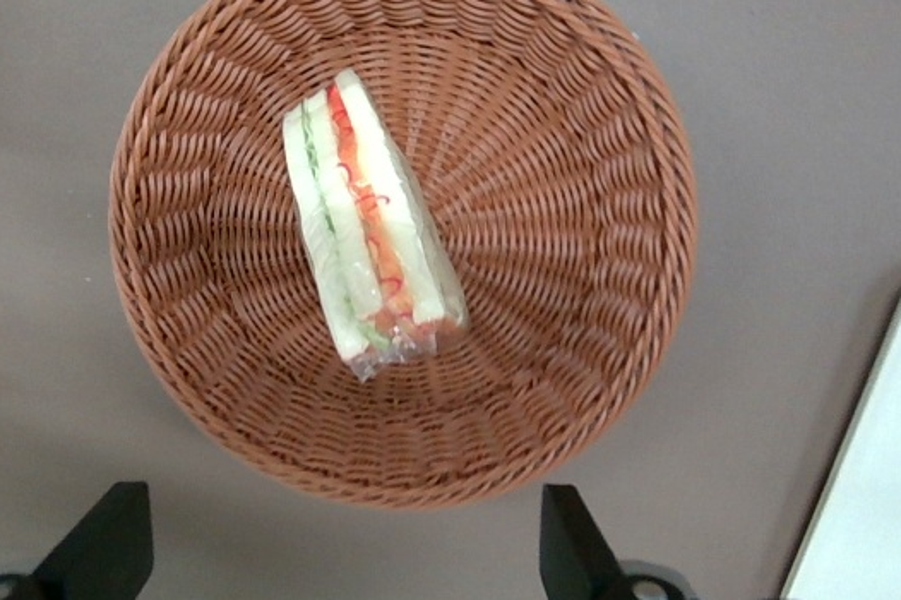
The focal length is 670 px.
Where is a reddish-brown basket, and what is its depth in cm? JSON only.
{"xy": [526, 108], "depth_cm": 35.1}
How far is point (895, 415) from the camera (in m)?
0.398
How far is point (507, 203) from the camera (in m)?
0.361
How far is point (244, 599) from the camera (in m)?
0.443
